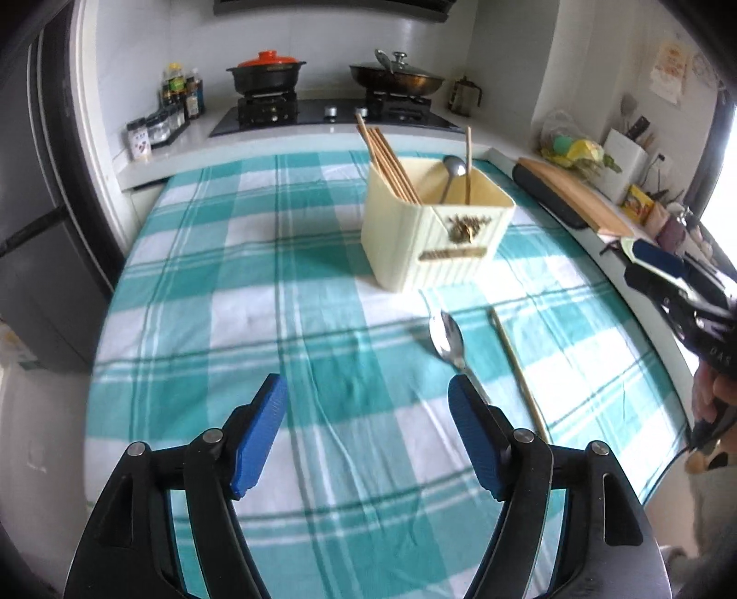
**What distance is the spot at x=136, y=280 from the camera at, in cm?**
Looks like 31.9 cm.

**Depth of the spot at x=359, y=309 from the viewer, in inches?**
Depth: 13.0 in.

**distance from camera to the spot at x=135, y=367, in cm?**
24.1 cm, roughly.

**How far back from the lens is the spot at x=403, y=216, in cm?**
Estimated at 27.0 cm.

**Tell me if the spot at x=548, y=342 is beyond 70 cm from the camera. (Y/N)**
N

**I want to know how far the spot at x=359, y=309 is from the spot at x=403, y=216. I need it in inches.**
About 4.7 in.

